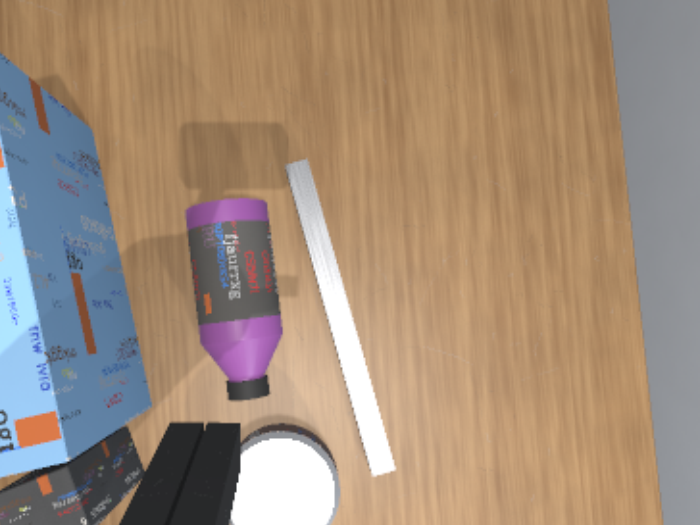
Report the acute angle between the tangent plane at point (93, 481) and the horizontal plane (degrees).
90 degrees

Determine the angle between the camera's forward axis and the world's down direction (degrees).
7 degrees

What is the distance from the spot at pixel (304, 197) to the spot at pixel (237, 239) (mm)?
72 mm

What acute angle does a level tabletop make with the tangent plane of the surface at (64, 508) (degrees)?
0 degrees

